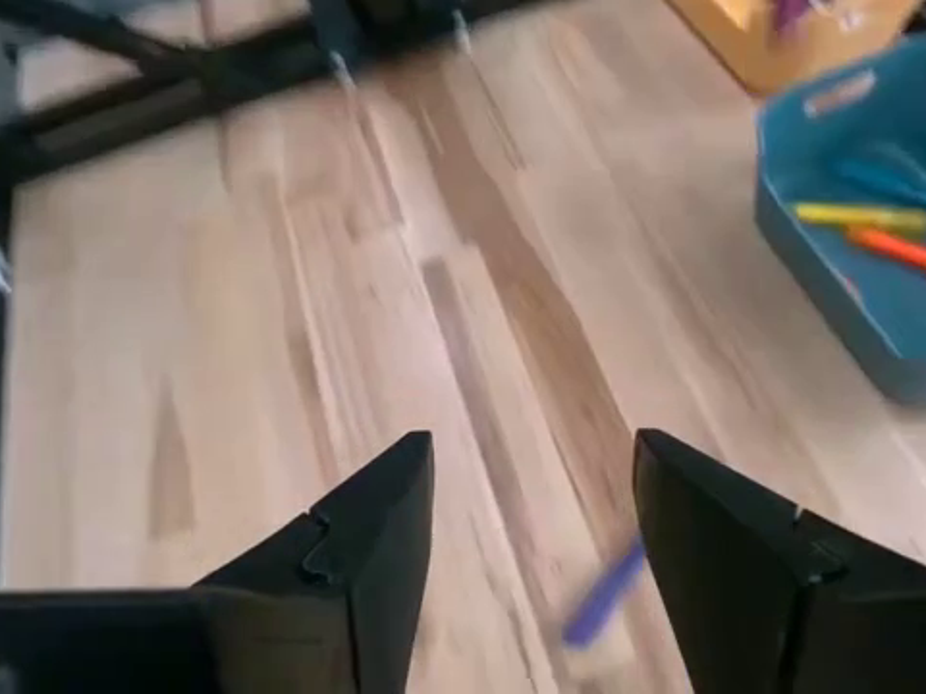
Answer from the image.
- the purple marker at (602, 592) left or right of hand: Right
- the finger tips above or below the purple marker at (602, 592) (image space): Above
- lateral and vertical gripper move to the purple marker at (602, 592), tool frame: Right 2.1 in and down 7.3 in
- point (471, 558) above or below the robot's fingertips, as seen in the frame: Below
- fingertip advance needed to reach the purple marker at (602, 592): 6.7 in
